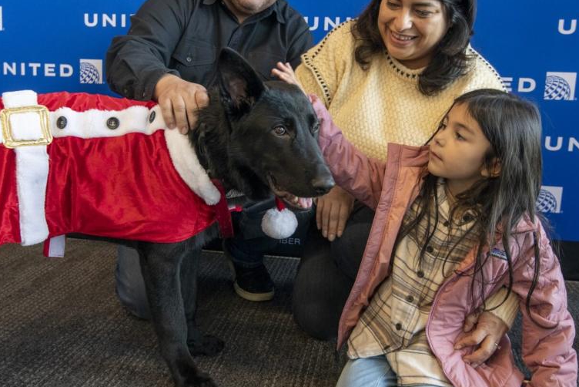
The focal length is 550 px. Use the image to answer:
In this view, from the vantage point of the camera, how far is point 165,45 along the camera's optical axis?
83.8 inches

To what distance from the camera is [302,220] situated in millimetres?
2600

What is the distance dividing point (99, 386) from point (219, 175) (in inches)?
30.7

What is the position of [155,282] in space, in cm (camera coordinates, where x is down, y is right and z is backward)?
(25, -38, -155)

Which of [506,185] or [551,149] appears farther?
[551,149]

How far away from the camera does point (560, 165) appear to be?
2.77m

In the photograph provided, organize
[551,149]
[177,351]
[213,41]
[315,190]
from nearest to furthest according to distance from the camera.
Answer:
1. [315,190]
2. [177,351]
3. [213,41]
4. [551,149]

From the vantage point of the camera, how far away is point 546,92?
8.84ft

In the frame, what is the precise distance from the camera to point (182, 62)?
2.25 meters

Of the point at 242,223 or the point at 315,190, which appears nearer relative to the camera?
the point at 315,190

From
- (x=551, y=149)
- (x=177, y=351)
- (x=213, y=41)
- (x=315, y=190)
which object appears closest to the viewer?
(x=315, y=190)

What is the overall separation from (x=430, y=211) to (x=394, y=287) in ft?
0.79

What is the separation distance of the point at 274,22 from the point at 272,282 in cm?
115

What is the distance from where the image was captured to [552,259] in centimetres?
157

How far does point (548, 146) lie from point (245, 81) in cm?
192

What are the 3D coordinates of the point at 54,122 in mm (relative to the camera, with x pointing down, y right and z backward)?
(-191, -632, -1414)

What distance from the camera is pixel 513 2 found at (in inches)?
103

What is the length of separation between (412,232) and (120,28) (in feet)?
6.62

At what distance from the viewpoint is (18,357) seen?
1799mm

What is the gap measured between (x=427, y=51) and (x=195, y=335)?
124cm

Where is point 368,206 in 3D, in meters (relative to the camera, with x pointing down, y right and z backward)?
(0.04, 0.26, -1.90)

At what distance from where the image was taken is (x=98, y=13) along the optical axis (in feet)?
9.28
